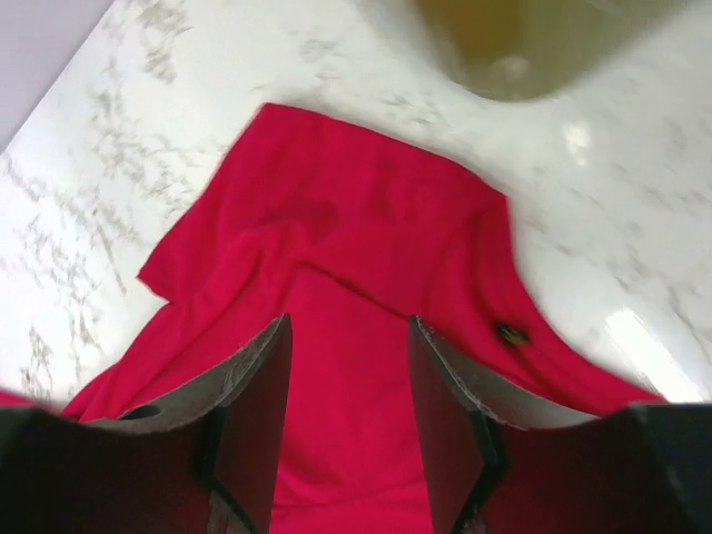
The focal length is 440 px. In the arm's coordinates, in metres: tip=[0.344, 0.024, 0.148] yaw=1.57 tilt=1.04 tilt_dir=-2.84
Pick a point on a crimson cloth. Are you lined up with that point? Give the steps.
Crimson cloth: pixel (329, 223)
Spot straight below the gripper: (449, 319)
Gap right in the image ≈ -0.082 m
Gap up in the image ≈ 0.068 m
Image right, in the arm's axes = (cos(yaw), sin(yaw)) = (cos(1.57), sin(1.57)) = (0.001, 1.000)
Image up, in the arm's axes = (-sin(yaw), cos(yaw)) = (-1.000, 0.001)
Move = gap right × image right + gap up × image up = -0.082 × (0.001, 1.000) + 0.068 × (-1.000, 0.001) = (-0.068, -0.082) m
Goal = tip + move = (0.344, 0.024) + (-0.068, -0.082) = (0.276, -0.058) m
Length of the move = √((-0.068)² + (-0.082)²) = 0.107 m
Lined up (within 0.02 m)? 0.107 ≥ 0.02, so no
